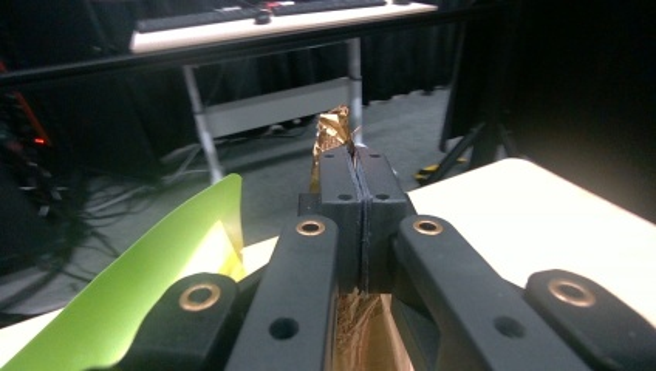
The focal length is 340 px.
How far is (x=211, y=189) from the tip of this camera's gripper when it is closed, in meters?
0.067

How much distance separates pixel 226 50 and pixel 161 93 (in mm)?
932

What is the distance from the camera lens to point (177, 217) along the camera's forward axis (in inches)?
5.13

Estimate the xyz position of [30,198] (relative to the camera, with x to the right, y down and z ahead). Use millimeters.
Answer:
(-1081, 51, 1212)

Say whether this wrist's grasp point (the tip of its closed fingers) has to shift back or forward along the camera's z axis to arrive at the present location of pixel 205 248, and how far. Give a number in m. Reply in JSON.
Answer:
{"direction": "forward", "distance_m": 0.037}

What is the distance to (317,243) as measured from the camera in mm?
72

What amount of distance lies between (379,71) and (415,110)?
1.133 feet

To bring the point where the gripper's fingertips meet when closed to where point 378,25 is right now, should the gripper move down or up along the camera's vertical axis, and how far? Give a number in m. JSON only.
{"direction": "up", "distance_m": 0.491}

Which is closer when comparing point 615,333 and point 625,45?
point 615,333

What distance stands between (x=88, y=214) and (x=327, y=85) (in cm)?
124.6

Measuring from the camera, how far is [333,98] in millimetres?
1701

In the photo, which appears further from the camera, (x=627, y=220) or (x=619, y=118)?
(x=619, y=118)

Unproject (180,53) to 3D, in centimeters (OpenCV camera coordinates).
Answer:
(-36.3, -32.8, 82.9)

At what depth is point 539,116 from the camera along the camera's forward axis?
1.144 m

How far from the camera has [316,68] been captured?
192.5 centimetres

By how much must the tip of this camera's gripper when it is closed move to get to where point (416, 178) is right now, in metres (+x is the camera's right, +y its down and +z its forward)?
(0.404, -0.035, 1.423)

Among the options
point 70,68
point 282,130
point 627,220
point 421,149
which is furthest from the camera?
point 282,130

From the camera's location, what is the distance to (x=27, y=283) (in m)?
1.183

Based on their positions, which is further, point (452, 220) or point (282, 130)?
point (282, 130)

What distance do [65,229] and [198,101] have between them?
713 millimetres

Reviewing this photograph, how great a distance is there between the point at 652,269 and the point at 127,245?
149.5 cm

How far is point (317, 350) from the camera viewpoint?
0.156 feet

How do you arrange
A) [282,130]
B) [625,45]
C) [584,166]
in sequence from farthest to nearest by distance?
[282,130] → [584,166] → [625,45]

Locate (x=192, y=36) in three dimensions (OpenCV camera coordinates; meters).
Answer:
(-0.382, -0.425, 0.951)

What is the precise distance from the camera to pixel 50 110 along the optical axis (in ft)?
4.380

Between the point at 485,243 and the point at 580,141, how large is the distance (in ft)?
3.002

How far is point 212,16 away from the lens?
1183mm
